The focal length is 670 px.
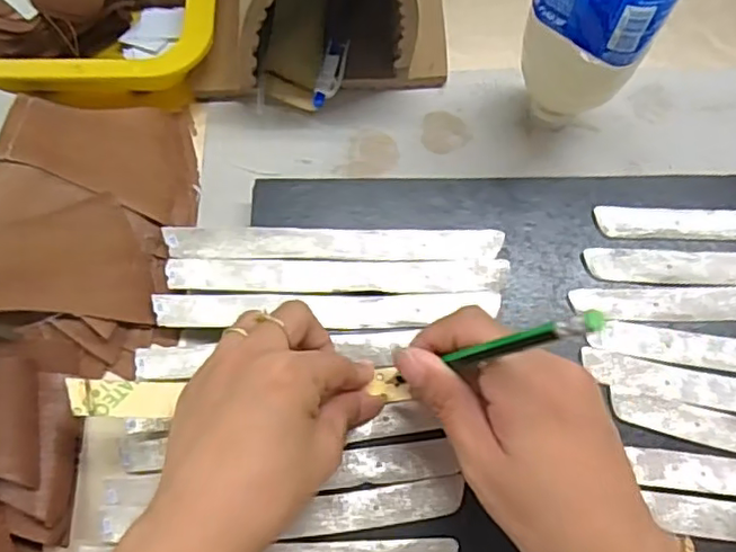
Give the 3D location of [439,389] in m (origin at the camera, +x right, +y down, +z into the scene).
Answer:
(0.029, 0.047, 0.278)

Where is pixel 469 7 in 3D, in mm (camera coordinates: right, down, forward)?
(70, -186, 463)

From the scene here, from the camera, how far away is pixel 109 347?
37.7 centimetres

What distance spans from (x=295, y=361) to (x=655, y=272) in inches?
8.45

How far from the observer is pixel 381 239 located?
38.1 centimetres

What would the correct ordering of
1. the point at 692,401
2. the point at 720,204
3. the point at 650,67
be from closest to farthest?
the point at 692,401, the point at 720,204, the point at 650,67

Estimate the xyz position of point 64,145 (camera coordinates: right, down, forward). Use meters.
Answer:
(-0.175, -0.075, 0.381)

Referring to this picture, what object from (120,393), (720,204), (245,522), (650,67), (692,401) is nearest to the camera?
(245,522)

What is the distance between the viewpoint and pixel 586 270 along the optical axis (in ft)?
1.243

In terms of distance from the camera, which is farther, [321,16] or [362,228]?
[321,16]

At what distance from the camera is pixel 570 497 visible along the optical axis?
25.6cm

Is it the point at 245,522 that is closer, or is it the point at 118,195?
the point at 245,522

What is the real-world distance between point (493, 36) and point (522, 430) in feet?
0.986

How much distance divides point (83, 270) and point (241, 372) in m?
0.145

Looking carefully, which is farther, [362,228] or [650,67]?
[650,67]

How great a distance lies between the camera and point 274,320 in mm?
309

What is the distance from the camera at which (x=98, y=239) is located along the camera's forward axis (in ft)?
1.239

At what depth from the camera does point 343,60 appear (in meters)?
0.430

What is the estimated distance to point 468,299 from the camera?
37.2 centimetres

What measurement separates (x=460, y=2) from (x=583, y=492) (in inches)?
13.41

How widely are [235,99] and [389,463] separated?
252 mm

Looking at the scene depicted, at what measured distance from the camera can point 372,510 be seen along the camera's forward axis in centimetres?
33.3

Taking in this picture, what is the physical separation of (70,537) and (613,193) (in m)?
0.358
